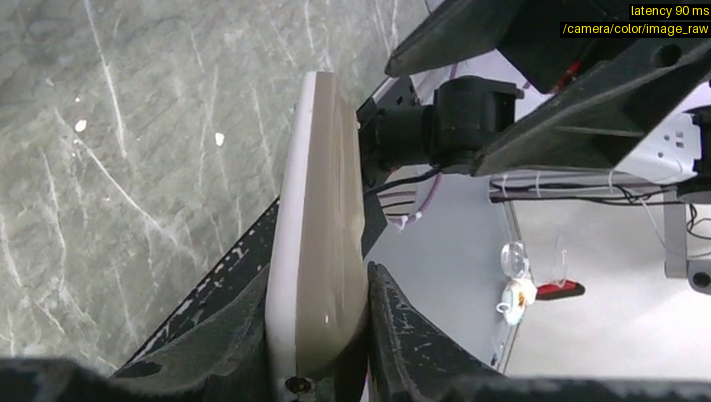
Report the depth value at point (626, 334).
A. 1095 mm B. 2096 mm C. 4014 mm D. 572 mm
A. 1095 mm

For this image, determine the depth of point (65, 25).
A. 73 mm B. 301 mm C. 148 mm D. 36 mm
B. 301 mm

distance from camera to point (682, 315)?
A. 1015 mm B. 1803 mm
A. 1015 mm

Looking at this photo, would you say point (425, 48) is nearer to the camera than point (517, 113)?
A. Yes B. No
A. Yes

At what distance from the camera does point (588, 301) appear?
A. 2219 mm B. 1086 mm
B. 1086 mm

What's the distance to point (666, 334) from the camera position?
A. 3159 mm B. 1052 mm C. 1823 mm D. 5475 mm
B. 1052 mm

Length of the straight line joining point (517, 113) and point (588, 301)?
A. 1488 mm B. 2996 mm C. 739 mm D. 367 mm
C. 739 mm

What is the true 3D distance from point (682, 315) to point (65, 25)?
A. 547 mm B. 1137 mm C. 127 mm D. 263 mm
B. 1137 mm

